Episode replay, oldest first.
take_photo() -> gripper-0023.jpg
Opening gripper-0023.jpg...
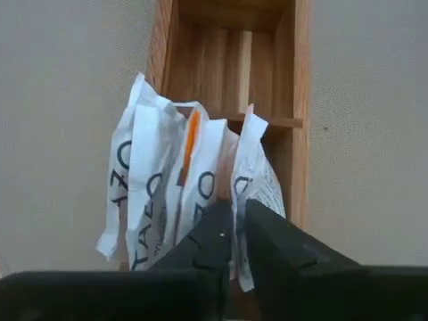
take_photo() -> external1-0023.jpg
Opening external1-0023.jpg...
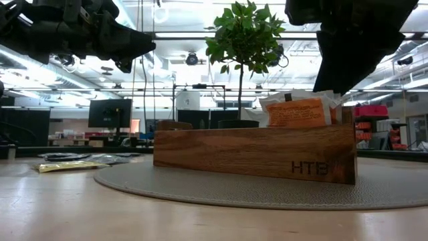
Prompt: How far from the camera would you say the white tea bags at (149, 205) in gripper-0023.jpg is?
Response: 9.7 cm or so.

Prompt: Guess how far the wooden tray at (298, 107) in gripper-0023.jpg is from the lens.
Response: Maybe 13.6 cm.

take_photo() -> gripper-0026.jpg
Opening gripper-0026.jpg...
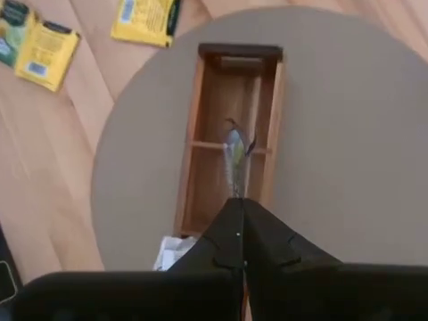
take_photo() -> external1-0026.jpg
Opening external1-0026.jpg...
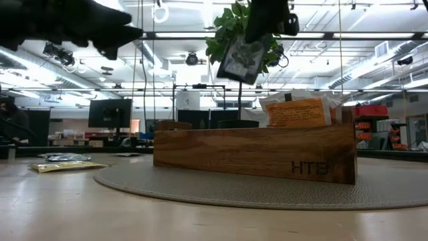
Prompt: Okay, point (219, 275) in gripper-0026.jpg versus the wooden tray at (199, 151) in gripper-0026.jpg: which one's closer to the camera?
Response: Point (219, 275) in gripper-0026.jpg is closer.

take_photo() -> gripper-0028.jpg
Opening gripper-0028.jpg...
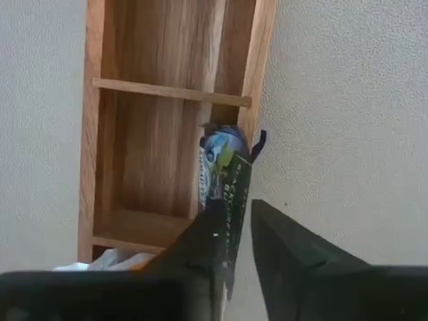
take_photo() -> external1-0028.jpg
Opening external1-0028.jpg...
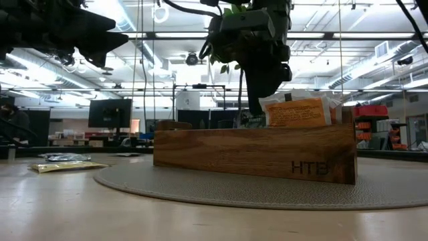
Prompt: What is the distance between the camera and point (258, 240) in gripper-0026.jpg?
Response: It's roughly 7.5 cm from the lens.

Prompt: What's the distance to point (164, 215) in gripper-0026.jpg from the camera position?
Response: It's about 30.2 cm away.

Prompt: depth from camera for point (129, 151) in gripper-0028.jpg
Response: Estimated at 17.5 cm.

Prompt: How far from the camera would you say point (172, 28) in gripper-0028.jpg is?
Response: 15.9 cm from the camera.

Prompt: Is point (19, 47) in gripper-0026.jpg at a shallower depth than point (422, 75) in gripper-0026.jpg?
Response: No

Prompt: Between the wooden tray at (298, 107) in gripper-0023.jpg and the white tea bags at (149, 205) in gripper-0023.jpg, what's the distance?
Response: It's about 8.3 cm.

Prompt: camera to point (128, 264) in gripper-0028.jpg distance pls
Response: Estimated at 13.8 cm.

